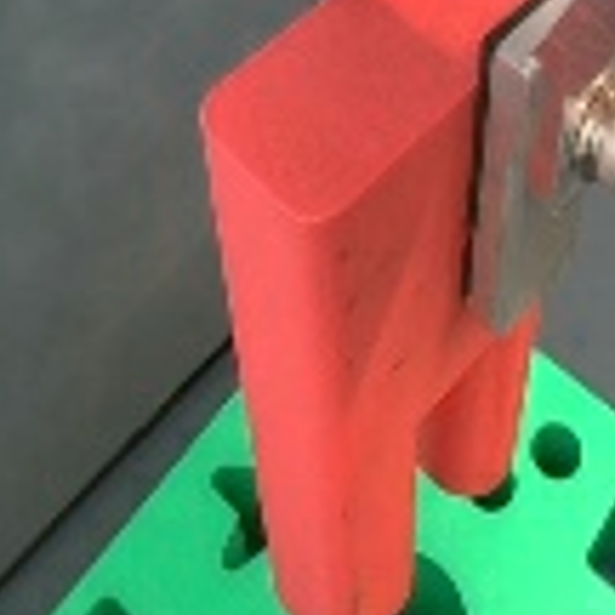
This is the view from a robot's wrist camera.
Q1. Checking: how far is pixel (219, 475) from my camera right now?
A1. 15.2 inches

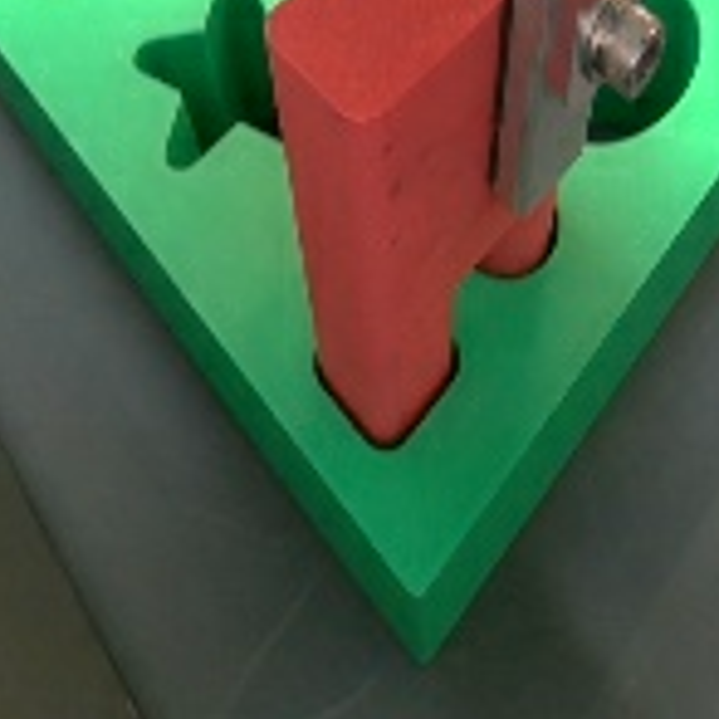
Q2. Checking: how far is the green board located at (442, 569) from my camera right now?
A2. 6.0 inches

